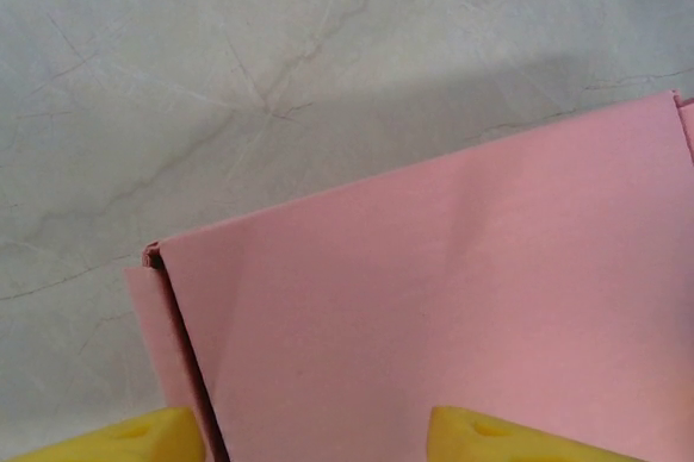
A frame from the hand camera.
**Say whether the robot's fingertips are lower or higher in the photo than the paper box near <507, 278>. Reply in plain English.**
In the photo, the robot's fingertips appear lower than the paper box near <507, 278>.

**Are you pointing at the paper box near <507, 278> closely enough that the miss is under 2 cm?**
no

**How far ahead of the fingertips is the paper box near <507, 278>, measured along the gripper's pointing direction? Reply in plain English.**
Counting only the direction the gripper points, the paper box near <507, 278> is ahead of the jaw tips by 32 mm.

